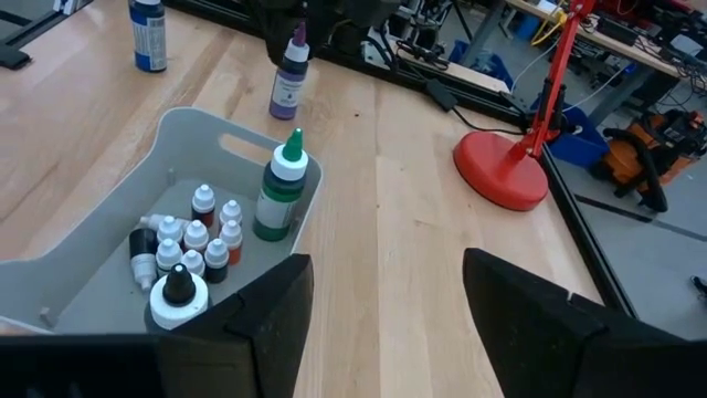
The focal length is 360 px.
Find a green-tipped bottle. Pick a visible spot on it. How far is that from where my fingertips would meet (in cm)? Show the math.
Where the fingertips would meet: pixel (389, 262), depth ~ 10.9 cm
Green-tipped bottle: pixel (285, 169), depth ~ 26.7 cm
Forward = object depth - fingertip depth = 26.7 - 10.9 = 15.8 cm
Right of the fingertips ~ -6.2 cm
Down from the fingertips ~ -4.3 cm
Total distance = sqrt(forward**2 + right**2 + down**2) = sqrt(15.8**2 + (-6.2)**2 + (-4.3)**2) = 17.5 cm
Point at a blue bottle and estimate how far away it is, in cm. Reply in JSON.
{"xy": [150, 65], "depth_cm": 42.0}
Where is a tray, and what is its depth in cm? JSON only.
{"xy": [70, 292], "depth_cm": 23.7}
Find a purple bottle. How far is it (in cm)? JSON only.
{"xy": [291, 75], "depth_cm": 41.2}
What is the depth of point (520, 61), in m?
3.351
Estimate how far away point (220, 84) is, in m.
0.459
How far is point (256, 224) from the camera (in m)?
0.322
